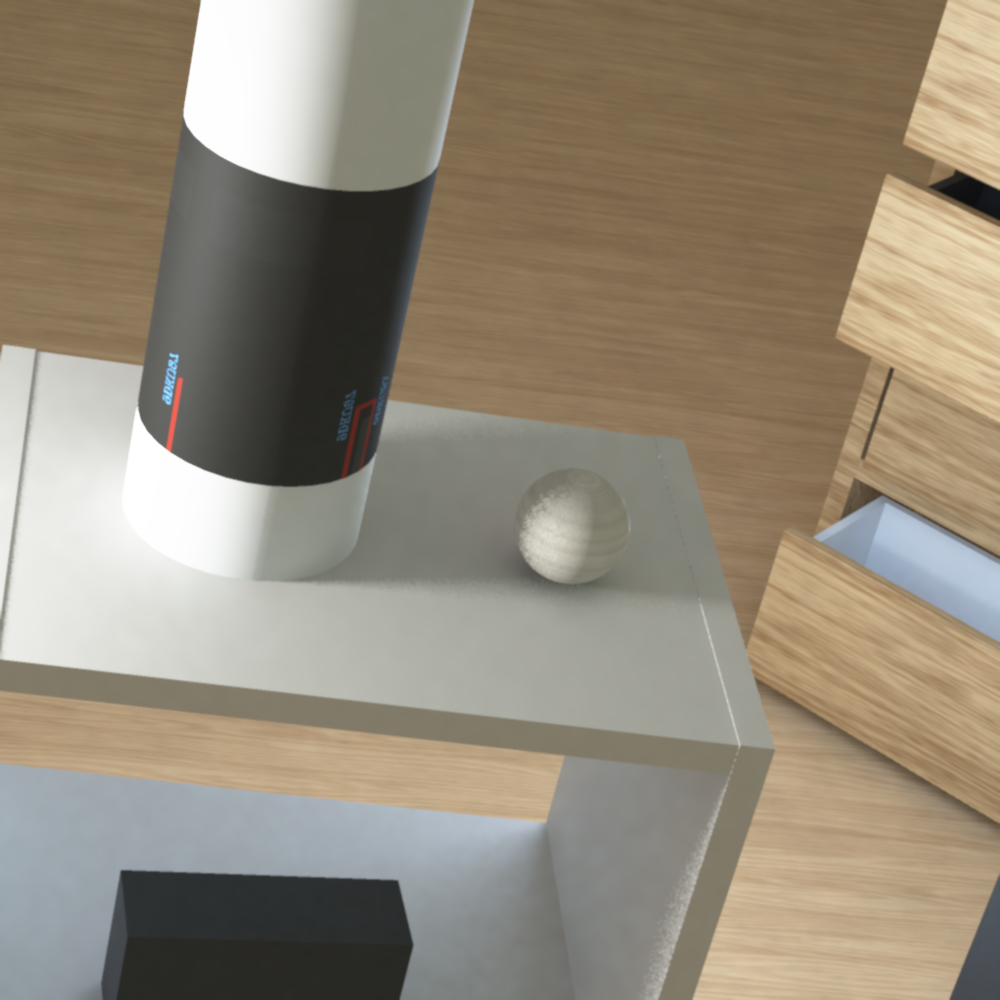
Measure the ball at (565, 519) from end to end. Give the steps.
Actual size ≈ 4.2 cm
Edges: (531, 485), (612, 566)
Apparent size = √((612 - 531)² + (566 - 485)²) = 115 px
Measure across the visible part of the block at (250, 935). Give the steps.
Actual size ≈ 11.7 cm
Edges: (109, 935), (410, 935)
Apparent size = 410 - 109 = 301 px
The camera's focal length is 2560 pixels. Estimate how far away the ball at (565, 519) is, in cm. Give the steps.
Distance from the camera = focal length × actual size / apparent size = 2560 × 4.2 / 115 = 93.5 cm
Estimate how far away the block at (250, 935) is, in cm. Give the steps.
Distance from the camera = focal length × actual size / apparent size = 2560 × 11.7 / 301 = 99.5 cm
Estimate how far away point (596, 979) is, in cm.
104.4
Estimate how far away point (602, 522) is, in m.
0.931
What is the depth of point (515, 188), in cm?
284.0
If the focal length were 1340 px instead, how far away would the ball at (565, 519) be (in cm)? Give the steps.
Distance from the camera = focal length × actual size / apparent size = 1340 × 4.2 / 115 = 48.9 cm
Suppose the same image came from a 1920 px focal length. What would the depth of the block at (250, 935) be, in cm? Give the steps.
Distance from the camera = focal length × actual size / apparent size = 1920 × 11.7 / 301 = 74.6 cm
